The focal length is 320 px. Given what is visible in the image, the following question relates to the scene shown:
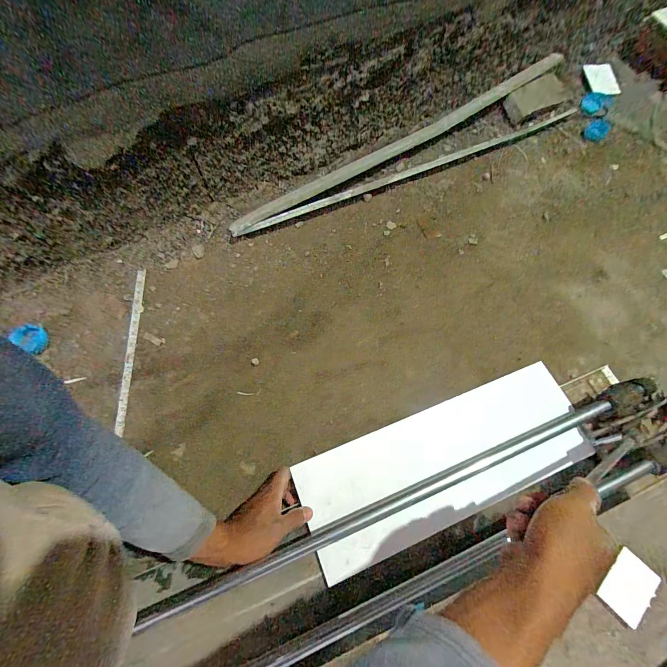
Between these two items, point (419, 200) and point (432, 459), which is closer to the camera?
point (432, 459)

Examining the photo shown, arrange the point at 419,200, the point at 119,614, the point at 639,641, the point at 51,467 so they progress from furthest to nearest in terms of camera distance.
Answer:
the point at 419,200, the point at 639,641, the point at 51,467, the point at 119,614

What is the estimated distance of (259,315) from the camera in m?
0.692

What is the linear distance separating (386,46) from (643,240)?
2.609ft

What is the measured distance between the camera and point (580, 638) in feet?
1.634

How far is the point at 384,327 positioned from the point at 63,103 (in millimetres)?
615

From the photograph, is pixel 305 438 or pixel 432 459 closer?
pixel 432 459

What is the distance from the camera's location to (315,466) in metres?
0.530

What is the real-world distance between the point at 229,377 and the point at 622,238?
102.7cm

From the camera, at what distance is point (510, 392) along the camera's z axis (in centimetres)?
57.6

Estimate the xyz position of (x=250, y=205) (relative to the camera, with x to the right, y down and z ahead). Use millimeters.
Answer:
(-203, -313, 788)

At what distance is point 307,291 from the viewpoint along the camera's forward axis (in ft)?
2.370

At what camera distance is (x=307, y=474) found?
0.526 meters

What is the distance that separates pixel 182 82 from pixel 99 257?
400 mm

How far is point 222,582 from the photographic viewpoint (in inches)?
16.41

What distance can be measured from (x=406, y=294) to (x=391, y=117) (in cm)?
48.1

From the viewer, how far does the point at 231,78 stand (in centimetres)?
54.1

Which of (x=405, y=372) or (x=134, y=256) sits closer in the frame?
(x=405, y=372)

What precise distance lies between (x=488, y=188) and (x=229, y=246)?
712 millimetres

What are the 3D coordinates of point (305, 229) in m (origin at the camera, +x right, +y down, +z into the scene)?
(-0.068, -0.255, 0.784)

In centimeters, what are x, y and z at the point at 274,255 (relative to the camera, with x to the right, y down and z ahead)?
(-14.0, -18.2, 75.4)

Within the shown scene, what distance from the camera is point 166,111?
21.14 inches

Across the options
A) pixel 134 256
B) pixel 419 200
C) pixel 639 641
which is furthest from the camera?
pixel 419 200
